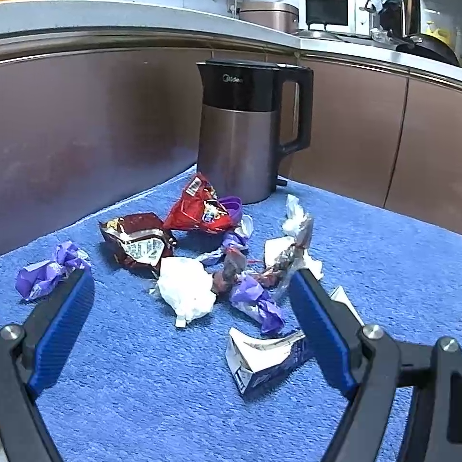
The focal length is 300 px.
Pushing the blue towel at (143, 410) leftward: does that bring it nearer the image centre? no
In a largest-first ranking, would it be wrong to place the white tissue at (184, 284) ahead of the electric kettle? yes
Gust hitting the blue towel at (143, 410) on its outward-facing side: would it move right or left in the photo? right
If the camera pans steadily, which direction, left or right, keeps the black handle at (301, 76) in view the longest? right
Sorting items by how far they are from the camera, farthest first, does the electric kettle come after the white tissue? no
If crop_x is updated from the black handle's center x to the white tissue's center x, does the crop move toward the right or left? left
